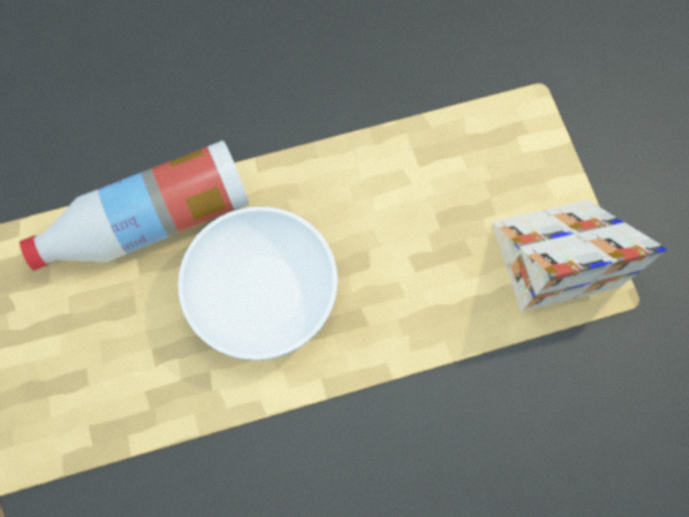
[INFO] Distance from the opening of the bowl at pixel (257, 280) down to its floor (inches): 1.5 inches
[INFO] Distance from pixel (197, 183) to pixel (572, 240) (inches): 13.0 inches
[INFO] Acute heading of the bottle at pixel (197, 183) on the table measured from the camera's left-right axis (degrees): 24°
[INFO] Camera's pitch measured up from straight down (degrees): 19°
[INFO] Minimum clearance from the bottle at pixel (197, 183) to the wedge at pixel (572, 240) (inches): 9.1 inches
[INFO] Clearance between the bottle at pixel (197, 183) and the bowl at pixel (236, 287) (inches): 0.3 inches
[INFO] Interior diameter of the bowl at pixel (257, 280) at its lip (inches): 5.2 inches
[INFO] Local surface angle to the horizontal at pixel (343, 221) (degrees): 0°
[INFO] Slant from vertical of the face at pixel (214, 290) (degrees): 62°
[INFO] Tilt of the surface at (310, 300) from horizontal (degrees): 30°
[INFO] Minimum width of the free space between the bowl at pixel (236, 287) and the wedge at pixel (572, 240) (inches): 6.2 inches
